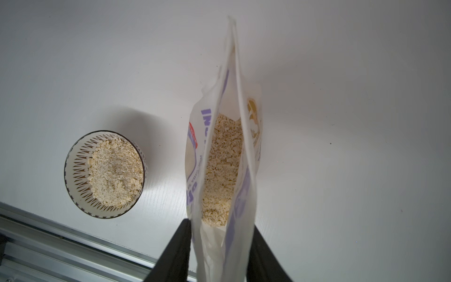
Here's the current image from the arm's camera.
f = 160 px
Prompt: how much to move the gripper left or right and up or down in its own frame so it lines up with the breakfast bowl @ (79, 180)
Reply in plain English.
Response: Go 20.9 cm left and 7.0 cm down.

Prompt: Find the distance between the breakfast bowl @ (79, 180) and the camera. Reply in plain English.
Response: Looks like 23.6 cm.

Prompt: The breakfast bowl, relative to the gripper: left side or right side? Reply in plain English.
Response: That's left.

